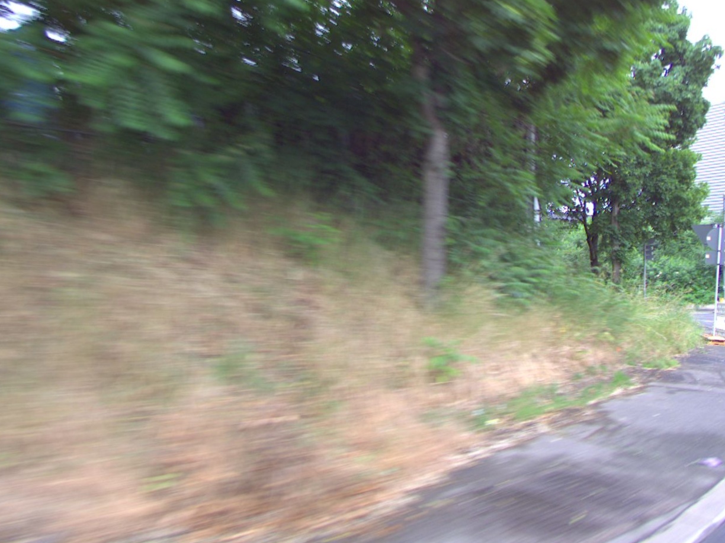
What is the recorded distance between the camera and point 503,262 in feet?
27.7

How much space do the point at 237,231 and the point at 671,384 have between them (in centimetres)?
638

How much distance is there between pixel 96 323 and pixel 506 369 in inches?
185

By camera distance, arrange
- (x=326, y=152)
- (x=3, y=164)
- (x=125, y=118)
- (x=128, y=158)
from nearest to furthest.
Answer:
(x=125, y=118), (x=3, y=164), (x=128, y=158), (x=326, y=152)

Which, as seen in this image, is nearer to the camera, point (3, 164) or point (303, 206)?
point (3, 164)

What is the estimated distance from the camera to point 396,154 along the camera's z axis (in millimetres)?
10679

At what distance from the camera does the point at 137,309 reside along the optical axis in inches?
195

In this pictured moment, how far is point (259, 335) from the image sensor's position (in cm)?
550

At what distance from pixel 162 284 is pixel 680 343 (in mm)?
11118

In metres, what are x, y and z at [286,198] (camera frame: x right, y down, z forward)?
(-0.95, -0.88, 7.35)

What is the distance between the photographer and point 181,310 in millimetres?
5167

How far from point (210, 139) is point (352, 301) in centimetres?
274

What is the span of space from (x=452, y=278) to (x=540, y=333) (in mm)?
1421

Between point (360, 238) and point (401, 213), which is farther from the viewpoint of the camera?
point (401, 213)

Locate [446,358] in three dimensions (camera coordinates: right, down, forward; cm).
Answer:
(90, 90, 636)

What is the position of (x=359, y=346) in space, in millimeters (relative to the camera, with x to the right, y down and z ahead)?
(-32, 689, 5626)

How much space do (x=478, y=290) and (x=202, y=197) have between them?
11.8 feet

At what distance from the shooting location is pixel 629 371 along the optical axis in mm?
9532

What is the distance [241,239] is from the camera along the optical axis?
6619 millimetres

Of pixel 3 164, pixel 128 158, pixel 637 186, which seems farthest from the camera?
pixel 637 186

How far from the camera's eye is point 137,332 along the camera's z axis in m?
4.70

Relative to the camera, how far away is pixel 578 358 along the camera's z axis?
8920 millimetres

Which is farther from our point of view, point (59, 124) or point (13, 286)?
point (59, 124)
